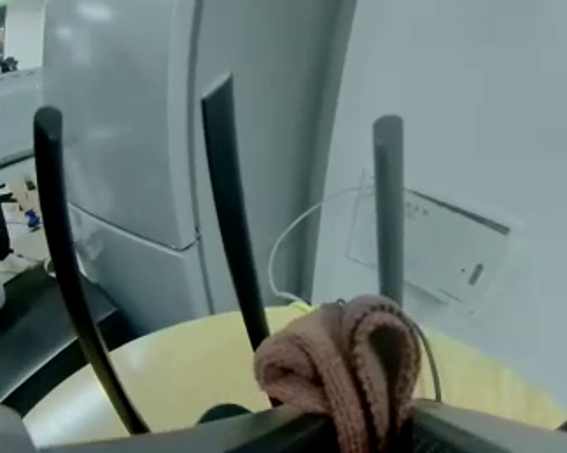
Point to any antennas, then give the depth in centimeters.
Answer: [228, 209], 13 centimeters
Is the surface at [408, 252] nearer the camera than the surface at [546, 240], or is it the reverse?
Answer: The surface at [546, 240].
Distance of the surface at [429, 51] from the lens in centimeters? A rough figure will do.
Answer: 37 centimeters.
